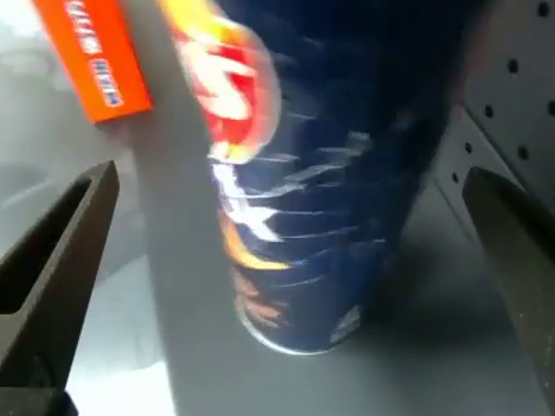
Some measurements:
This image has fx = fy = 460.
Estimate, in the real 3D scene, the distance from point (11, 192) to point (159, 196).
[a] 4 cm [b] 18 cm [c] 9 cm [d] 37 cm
[c]
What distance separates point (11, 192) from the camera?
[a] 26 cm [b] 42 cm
[a]
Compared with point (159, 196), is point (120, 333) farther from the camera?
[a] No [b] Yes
[a]
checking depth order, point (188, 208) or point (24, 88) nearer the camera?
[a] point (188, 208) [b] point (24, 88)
[a]
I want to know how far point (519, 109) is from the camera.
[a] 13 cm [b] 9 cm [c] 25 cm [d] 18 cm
[d]
